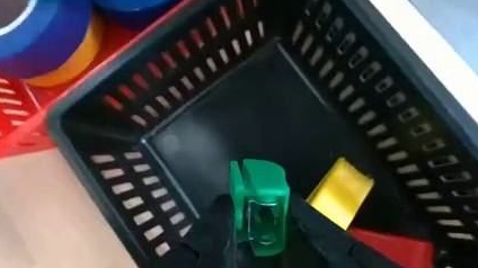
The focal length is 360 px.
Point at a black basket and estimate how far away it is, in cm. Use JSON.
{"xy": [400, 169], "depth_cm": 15.6}
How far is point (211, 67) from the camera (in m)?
0.16
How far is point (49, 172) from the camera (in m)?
0.19
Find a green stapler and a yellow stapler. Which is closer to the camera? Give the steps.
Green stapler: at (260, 205), depth ≈ 9.0 cm
Yellow stapler: at (342, 191), depth ≈ 14.8 cm
Compare the depths: 9.0 < 14.8
Closer to the camera: green stapler
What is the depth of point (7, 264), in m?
0.19
